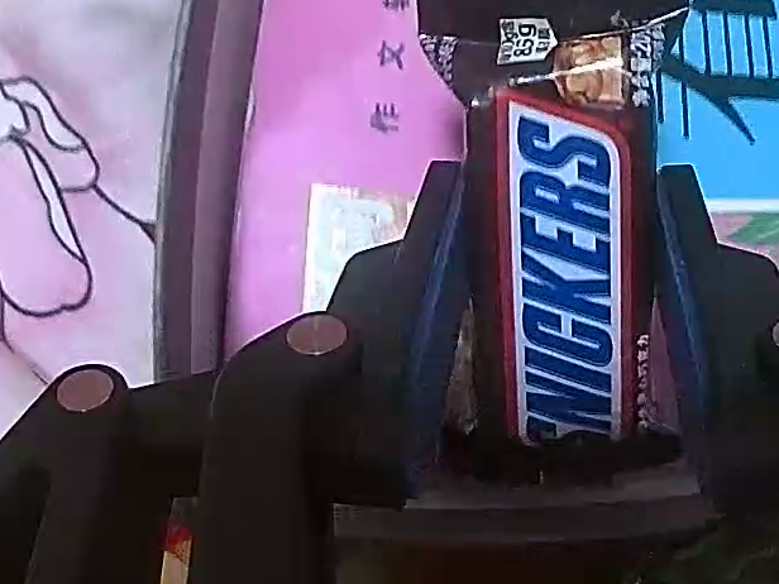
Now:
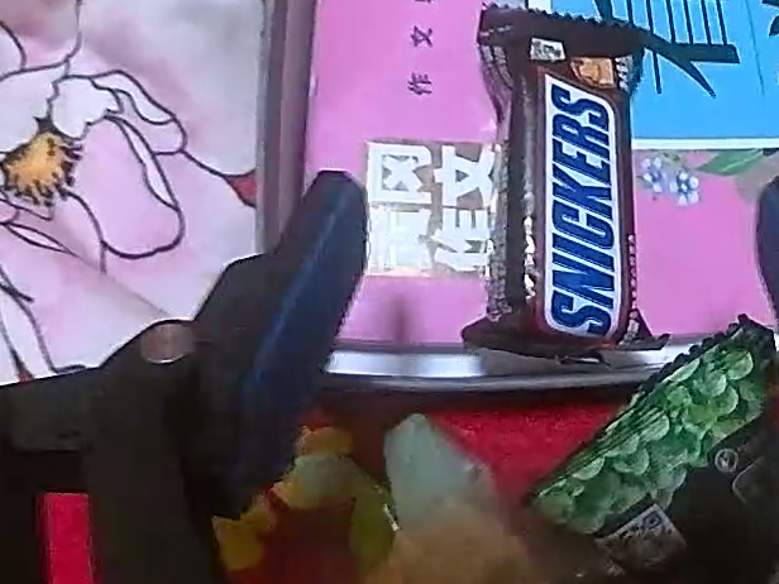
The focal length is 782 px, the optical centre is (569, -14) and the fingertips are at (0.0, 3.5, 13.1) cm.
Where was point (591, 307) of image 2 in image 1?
[580, 432]
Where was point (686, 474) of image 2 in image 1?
out of view
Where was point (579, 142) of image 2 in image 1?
[563, 213]
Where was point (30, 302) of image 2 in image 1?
out of view
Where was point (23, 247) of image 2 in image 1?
out of view
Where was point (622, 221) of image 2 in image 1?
[625, 324]
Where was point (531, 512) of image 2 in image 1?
out of view
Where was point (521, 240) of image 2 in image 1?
[493, 344]
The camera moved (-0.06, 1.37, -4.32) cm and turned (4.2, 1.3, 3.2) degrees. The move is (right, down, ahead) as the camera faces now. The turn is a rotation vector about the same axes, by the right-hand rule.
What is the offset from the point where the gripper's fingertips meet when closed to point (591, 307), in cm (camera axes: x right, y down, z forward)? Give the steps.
Same point in image 1: (580, 432)
Lens distortion: too large to triangulate
Estimated depth ≈ 14.6 cm
Right of the camera ≈ 0.4 cm
Down from the camera ≈ 6.4 cm
Offset = (right, down, depth) - fingertips = (0.4, 6.4, 14.6) - (0.0, 3.5, 13.1) = (0.4, 2.9, 1.5) cm
Between the fingers? no
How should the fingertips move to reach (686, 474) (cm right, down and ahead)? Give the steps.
Same point in image 1: out of view, so can't triangulate
Estimated depth ≈ 11.4 cm
Right of the camera ≈ 2.0 cm
Down from the camera ≈ 8.4 cm
Offset = (right, down, depth) - fingertips = (2.0, 8.4, 11.4) - (0.0, 3.5, 13.1) = (2.0, 4.9, -1.7) cm
Between the fingers? no
